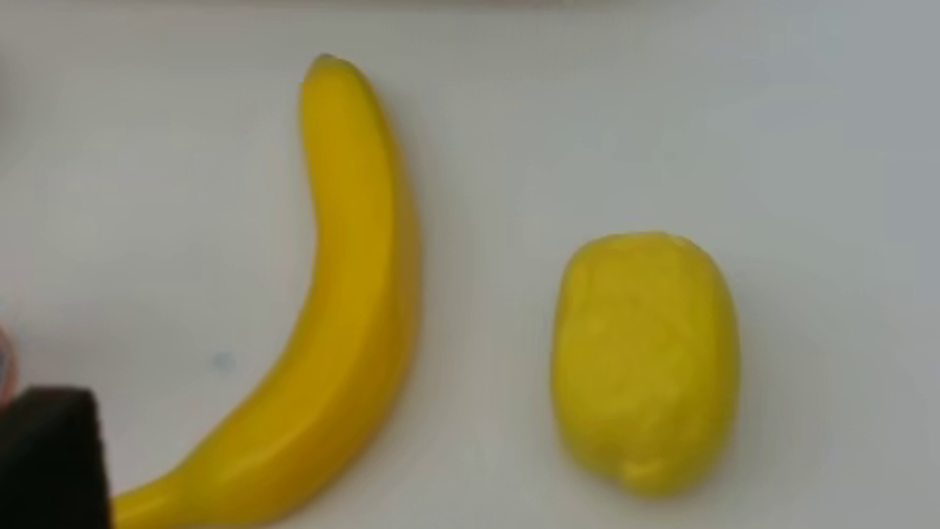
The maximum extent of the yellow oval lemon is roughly 0.078 m.
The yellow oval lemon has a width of 0.054 m.
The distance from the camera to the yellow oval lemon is 0.375 m.
